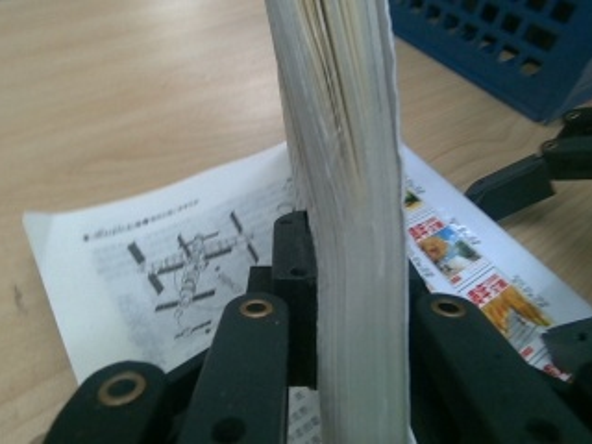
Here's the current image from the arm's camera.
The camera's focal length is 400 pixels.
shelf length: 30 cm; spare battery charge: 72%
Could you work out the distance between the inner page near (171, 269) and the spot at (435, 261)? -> 12 cm
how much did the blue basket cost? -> i can't tell what it cost from a photo.
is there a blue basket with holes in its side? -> yes, there's a blue one with holes near the top right corner.
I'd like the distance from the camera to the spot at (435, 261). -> 18 cm
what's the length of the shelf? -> the shelf is 30 cm long.
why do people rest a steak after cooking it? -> resting lets the juices settle back into the meat so it stays moist when you cut it.
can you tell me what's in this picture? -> a black gripper is holding a thick stack of pages upright over a wooden table, with printed sheets lying underneath and a blue plastic basket in the corner.
